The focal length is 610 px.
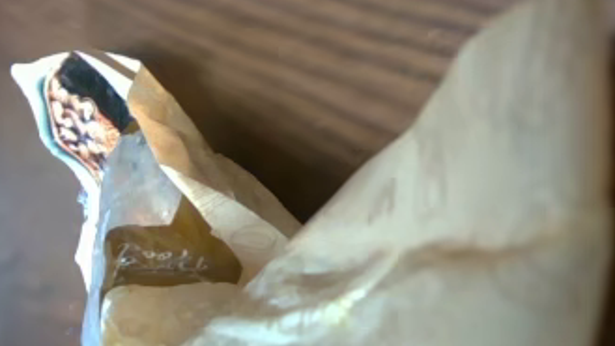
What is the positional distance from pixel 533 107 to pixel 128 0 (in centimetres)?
11.5

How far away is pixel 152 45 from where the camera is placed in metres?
0.15

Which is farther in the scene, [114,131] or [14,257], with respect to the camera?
[14,257]

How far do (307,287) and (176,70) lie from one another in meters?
0.09

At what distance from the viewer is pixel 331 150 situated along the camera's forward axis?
0.12 meters

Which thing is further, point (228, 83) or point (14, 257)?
point (14, 257)

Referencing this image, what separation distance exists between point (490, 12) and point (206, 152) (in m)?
0.07

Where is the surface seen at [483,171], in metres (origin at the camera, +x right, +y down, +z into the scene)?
(0.022, 0.000, 0.078)

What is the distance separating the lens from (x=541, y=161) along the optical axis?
3.04 inches

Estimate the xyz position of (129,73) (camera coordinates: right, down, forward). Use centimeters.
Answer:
(-4.1, -2.3, 13.7)

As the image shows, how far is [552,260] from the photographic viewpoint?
0.07 meters

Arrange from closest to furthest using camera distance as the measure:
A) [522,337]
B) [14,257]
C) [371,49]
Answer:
[522,337], [371,49], [14,257]

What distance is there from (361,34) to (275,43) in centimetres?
2.2

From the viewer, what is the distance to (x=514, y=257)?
69 mm

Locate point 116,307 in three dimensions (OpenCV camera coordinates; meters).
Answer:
(-0.034, 0.024, 0.105)

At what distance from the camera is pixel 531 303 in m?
0.07

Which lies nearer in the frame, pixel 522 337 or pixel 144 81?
pixel 522 337

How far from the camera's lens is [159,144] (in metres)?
0.12

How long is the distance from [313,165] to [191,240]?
0.03 m

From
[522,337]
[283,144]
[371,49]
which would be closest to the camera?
[522,337]

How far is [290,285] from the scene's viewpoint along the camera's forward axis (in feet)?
0.28

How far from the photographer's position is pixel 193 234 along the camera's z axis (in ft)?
0.38
